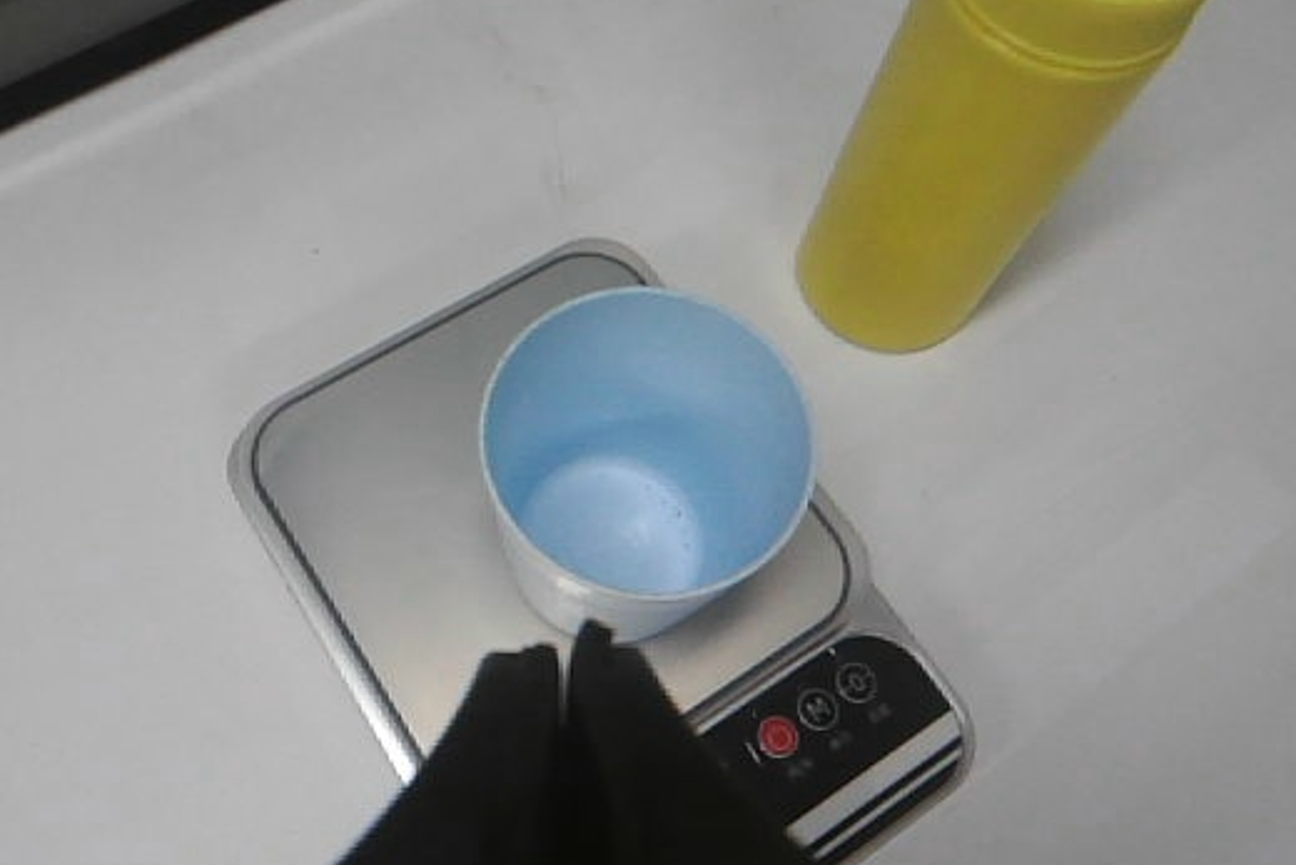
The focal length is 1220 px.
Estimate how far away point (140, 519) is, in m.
0.39
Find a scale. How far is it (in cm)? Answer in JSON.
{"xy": [798, 676], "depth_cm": 35.5}
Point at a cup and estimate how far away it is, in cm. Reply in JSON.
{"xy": [644, 422], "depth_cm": 32.9}
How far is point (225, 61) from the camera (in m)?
0.46
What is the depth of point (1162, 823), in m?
0.37
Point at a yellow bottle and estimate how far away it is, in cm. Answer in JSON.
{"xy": [1048, 11], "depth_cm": 27.4}
